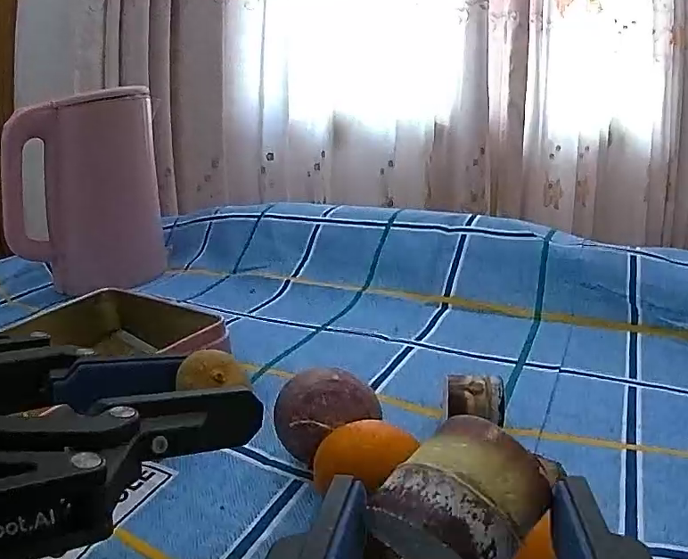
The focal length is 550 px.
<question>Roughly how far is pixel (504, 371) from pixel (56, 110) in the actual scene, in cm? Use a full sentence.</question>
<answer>The distance of pixel (504, 371) from pixel (56, 110) is about 50.9 cm.</answer>
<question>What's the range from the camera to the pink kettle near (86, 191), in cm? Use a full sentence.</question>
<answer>The picture puts the pink kettle near (86, 191) at a depth of 53.6 cm.</answer>
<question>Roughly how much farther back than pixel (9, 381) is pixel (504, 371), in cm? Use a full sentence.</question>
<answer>Subtracting the depth of pixel (9, 381) from that of pixel (504, 371) gives 18.5 cm.</answer>
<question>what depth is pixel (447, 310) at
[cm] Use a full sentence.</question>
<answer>Pixel (447, 310) has a depth from the camera of 44.2 cm.</answer>
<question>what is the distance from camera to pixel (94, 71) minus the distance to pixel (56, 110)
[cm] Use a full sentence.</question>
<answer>From the camera, pixel (94, 71) is more distant than pixel (56, 110) by 49.5 cm.</answer>
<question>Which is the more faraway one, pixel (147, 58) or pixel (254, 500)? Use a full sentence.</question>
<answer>Depth comparison of pixel (147, 58) and pixel (254, 500): the farther is pixel (147, 58).</answer>
